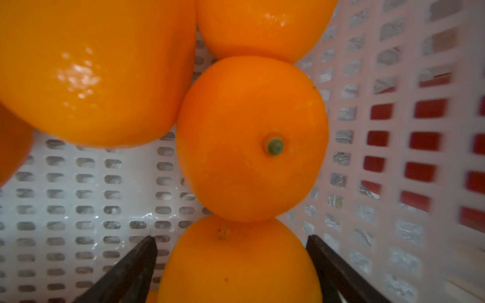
Q1. vertical offset of the basket located at (86, 202) from the tool axis in the gripper's frame?
A1. up by 1.2 cm

Q2. left or right for the basket located at (86, 202)
A2. left

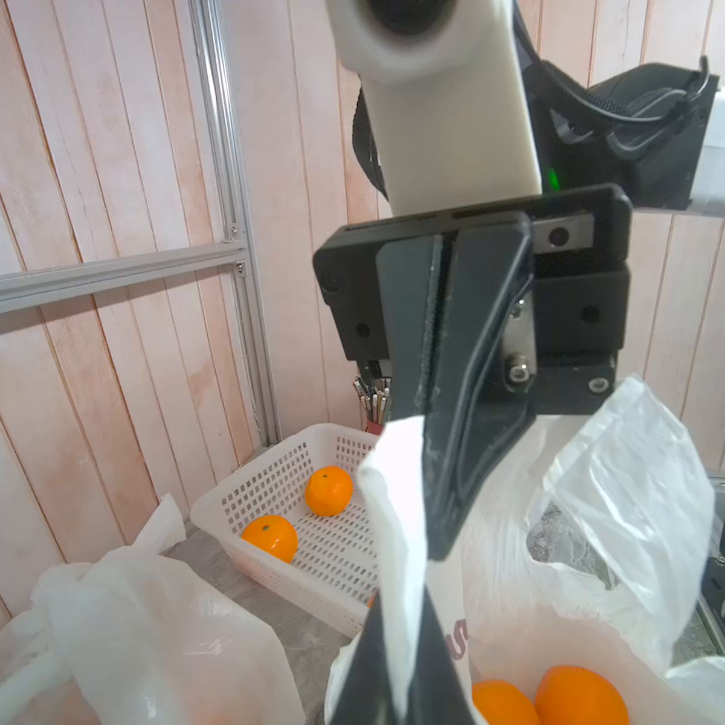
Q3. vertical offset of the knot located at (46, 641) from the tool axis in the gripper's frame?
A3. down by 19.0 cm

Q4. left or right for the knot located at (46, 641)
A4. left

